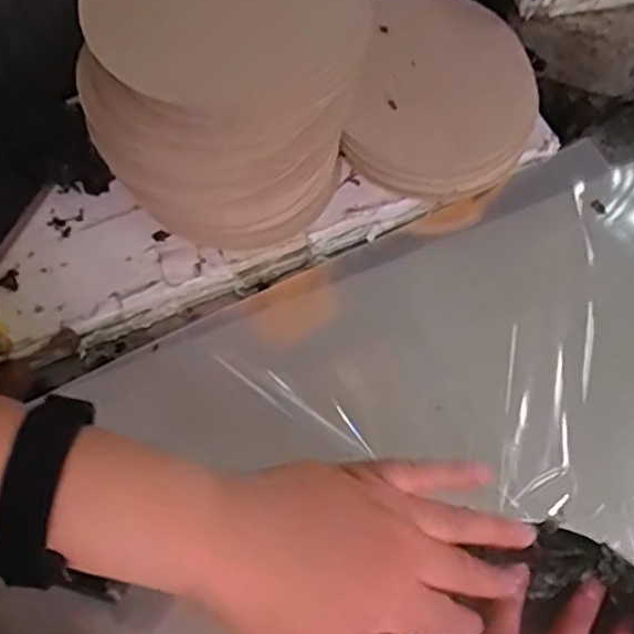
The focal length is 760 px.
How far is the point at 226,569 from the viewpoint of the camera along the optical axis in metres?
0.296

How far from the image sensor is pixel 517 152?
52.9 cm

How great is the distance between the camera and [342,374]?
48.7 centimetres

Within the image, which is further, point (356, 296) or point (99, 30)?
point (356, 296)

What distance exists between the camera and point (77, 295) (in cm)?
48.1

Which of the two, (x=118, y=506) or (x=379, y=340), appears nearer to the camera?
(x=118, y=506)

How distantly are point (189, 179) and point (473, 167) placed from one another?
19.4 cm

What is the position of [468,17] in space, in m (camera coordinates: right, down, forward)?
(0.104, -0.205, 0.559)

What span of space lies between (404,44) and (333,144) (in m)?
0.130

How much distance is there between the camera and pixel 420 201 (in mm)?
529

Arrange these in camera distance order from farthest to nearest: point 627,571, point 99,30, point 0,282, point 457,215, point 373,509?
point 457,215 > point 0,282 > point 99,30 > point 627,571 > point 373,509

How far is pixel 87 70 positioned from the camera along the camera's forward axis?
42.9 cm

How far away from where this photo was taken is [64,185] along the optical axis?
51.1cm

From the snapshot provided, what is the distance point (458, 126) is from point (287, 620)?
0.357m

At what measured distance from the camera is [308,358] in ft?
1.649

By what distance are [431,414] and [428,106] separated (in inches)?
8.37

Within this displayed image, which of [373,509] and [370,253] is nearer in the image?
[373,509]

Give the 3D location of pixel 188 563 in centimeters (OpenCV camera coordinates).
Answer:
(-5.2, 10.0, 29.3)

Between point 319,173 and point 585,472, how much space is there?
0.276 meters

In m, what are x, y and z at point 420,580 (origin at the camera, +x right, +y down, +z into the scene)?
(0.044, 0.113, 0.313)

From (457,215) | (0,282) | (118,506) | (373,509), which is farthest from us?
(457,215)

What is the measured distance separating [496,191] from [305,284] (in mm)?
151

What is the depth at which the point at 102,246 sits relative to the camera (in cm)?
50.1
